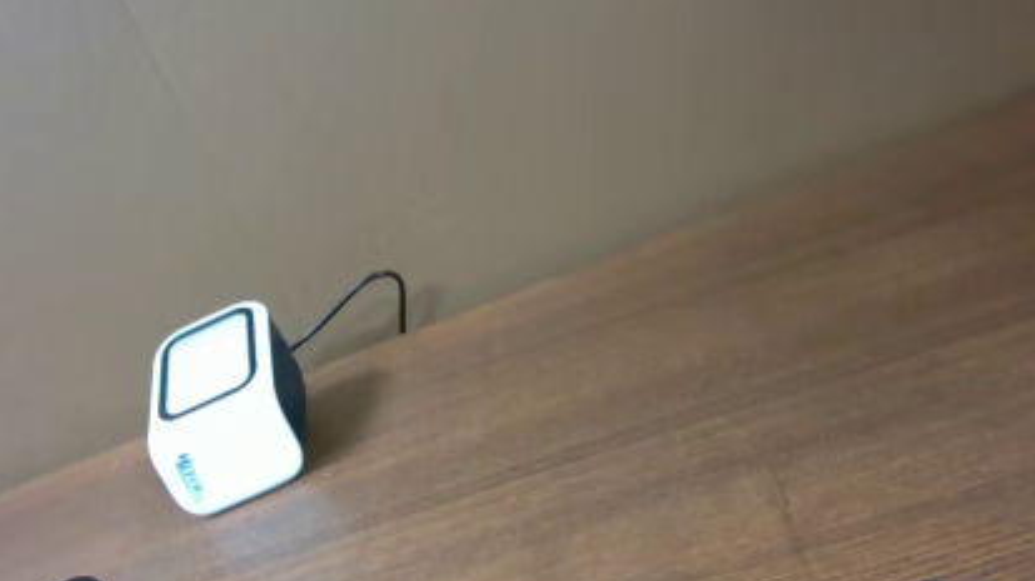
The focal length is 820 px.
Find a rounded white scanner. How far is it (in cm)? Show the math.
Pixel: (229, 381)
Edge pixels: (149, 443), (300, 375)
Size in pixels = √((300 − 149)² + (443 − 375)²) = 166 px
Physical size ≈ 10.2 cm
Depth = focal length × physical size / size in pixels = 820 × 10.2 / 166 = 50.4 cm
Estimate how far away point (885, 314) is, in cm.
42.3
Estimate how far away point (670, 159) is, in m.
0.611
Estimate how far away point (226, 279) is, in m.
0.646
